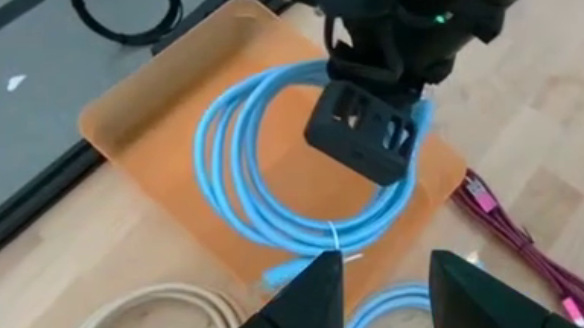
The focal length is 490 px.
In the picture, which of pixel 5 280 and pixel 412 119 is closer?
pixel 412 119

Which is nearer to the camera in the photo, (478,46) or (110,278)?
(110,278)

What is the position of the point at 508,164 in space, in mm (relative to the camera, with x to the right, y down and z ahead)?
(204, 1, 446)

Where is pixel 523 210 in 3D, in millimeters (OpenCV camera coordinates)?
(210, 42, 425)

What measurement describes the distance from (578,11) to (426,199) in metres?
0.31

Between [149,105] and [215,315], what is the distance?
19.7cm

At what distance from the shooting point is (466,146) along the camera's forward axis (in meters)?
0.46

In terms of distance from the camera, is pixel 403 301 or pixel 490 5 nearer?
pixel 490 5

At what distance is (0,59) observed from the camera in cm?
157.4

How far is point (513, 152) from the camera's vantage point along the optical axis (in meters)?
0.45

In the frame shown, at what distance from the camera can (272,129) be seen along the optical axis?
46.4 centimetres

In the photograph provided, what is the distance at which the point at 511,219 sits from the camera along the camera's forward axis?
42.1 centimetres

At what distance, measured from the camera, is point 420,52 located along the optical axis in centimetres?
25.2

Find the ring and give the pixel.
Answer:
[400, 189]

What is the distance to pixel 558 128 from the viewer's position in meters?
0.46

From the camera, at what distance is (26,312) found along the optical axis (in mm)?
396

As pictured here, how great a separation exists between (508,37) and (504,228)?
0.23 metres

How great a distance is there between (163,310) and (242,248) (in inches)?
3.05
